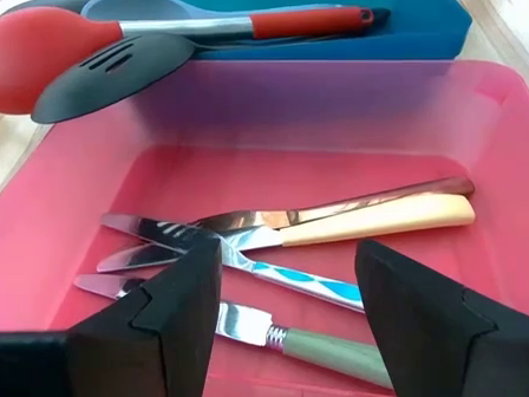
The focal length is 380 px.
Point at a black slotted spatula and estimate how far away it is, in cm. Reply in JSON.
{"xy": [115, 72], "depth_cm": 21.1}
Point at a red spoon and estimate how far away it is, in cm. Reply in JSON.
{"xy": [27, 49], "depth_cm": 24.3}
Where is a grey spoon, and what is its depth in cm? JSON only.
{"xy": [139, 5], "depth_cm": 27.1}
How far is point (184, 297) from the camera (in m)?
0.07
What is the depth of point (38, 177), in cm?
20.4
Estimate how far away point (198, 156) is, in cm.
28.5
